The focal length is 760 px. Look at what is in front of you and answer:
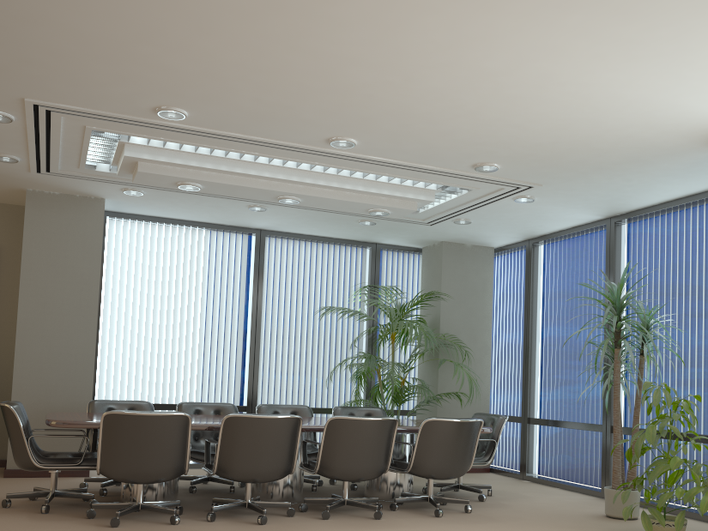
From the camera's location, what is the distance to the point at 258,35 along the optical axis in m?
4.38

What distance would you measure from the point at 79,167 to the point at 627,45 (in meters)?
5.07

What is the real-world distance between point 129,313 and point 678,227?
623cm

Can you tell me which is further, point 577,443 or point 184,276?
point 184,276

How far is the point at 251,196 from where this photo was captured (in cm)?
733

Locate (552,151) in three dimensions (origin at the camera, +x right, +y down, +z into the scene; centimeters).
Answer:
(159, -91, 614)

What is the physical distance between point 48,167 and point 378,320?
4785 millimetres

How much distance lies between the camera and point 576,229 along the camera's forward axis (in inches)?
346

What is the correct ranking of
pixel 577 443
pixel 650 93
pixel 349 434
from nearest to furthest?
pixel 650 93 → pixel 349 434 → pixel 577 443

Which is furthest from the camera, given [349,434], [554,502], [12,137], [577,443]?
[577,443]

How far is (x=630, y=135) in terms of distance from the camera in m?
5.67

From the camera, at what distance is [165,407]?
9.08 metres

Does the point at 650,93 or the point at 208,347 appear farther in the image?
the point at 208,347

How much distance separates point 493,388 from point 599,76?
249 inches

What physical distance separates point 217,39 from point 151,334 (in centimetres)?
549

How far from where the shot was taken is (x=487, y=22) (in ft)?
13.4

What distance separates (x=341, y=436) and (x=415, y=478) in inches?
129

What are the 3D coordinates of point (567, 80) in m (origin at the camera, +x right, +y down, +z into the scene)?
(1.32, -1.14, 4.76)

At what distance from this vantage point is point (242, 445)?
5.76 metres

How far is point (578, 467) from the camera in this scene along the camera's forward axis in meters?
8.49

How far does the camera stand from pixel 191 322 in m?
9.45

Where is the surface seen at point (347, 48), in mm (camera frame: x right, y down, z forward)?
(-38, -1240, 4479)

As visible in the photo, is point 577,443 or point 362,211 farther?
point 577,443
